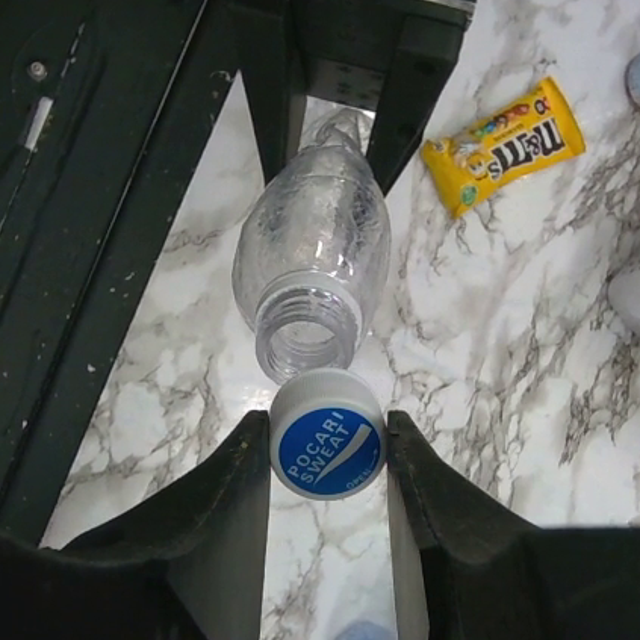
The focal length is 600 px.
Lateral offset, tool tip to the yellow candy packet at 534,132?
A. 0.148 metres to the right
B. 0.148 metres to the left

A

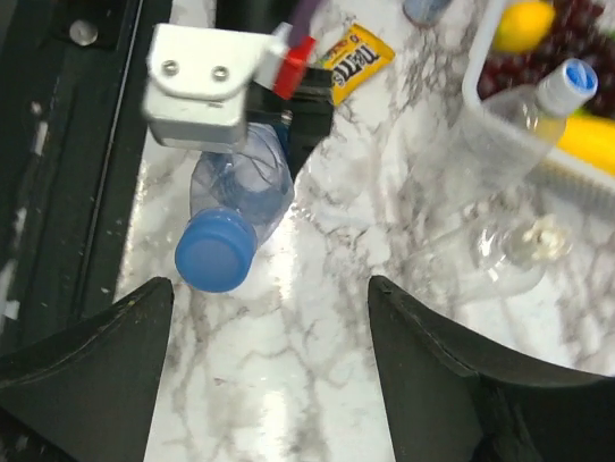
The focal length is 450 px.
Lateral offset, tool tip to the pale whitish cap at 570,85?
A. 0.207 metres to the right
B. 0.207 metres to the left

A

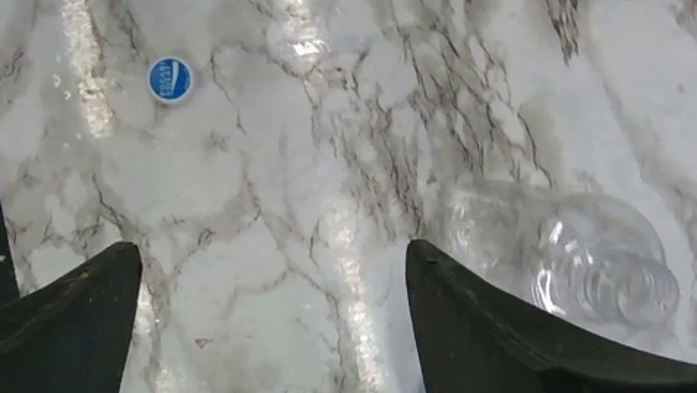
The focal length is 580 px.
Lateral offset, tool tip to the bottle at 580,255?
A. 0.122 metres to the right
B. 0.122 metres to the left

A

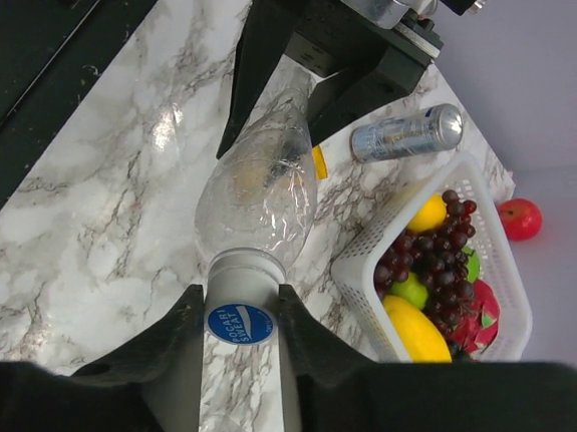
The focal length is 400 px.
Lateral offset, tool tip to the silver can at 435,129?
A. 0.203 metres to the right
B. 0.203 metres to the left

A

